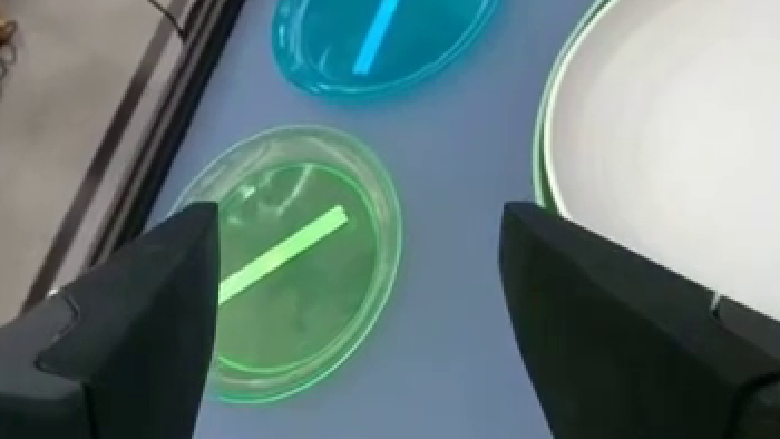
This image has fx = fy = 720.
Measured only along the gripper's pointing direction, how far away from the fingertips is the cream plate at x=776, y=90 in m? -> 0.182 m
Should you shift left or right to be lined up with the cream plate? -> right
